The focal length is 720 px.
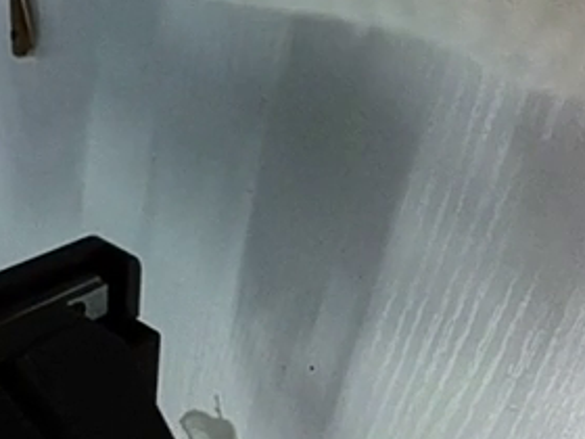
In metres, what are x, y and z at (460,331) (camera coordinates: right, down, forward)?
(0.044, 0.030, 0.184)

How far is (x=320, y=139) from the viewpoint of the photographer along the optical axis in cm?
20.1

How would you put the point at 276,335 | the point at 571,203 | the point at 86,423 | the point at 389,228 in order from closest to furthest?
the point at 86,423 < the point at 571,203 < the point at 389,228 < the point at 276,335

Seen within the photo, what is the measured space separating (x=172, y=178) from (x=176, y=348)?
0.07m

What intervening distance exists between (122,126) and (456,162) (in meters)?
0.14

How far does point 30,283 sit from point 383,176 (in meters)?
0.10

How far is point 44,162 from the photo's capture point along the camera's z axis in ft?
1.02

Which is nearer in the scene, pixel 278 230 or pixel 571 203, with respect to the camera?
pixel 571 203

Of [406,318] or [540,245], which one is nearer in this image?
[540,245]

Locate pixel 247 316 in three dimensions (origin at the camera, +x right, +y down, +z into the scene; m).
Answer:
(-0.015, 0.033, 0.239)

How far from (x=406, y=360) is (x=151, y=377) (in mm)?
81

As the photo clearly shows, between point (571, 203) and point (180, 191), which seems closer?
point (571, 203)

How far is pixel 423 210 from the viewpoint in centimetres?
18.3

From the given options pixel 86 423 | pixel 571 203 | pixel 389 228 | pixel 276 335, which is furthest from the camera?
pixel 276 335

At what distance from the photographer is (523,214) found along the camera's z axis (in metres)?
0.17

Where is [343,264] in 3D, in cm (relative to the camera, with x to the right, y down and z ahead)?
(1.5, 1.3, 20.6)

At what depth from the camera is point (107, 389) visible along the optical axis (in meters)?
0.12

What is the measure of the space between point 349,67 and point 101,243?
80 millimetres

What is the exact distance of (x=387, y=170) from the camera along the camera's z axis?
0.19 meters

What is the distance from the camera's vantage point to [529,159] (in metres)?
0.16

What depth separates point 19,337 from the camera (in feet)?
0.40

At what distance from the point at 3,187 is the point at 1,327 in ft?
0.81

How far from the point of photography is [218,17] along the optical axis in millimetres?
217
